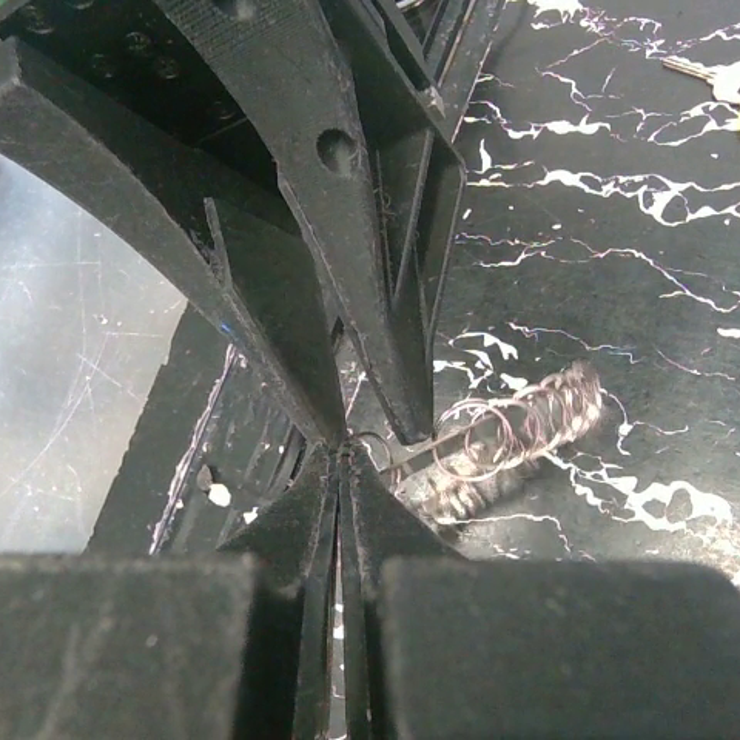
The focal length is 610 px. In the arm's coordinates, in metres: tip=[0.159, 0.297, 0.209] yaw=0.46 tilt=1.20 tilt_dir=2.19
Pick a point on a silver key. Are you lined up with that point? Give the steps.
Silver key: pixel (737, 84)
Going straight down, the gripper lands at: (480, 515)
Offset right in the image ≈ 0.153 m
Offset up in the image ≈ 0.221 m
Image right, in the arm's axes = (cos(yaw), sin(yaw)) = (cos(0.46), sin(0.46)) = (0.896, 0.444)
Image up, in the arm's axes = (-sin(yaw), cos(yaw)) = (-0.444, 0.896)
Move = offset right × image right + offset up × image up = 0.153 × (0.896, 0.444) + 0.221 × (-0.444, 0.896) = (0.039, 0.266) m
New position = tip + move = (0.159, 0.297) + (0.039, 0.266) = (0.198, 0.563) m
Length of the move = √(0.039² + 0.266²) = 0.269 m
Lined up (within 0.02 m)? 0.269 ≥ 0.02, so no
